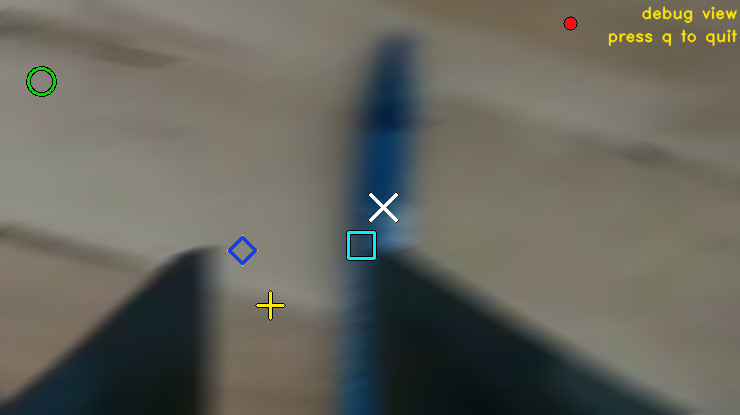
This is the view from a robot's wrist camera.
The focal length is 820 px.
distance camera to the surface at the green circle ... 5.0 inches
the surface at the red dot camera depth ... 5.1 inches
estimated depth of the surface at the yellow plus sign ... 5.8 inches
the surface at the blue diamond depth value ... 5.6 inches
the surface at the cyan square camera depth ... 5.6 inches
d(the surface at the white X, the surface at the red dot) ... 1.6 inches
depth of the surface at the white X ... 5.5 inches
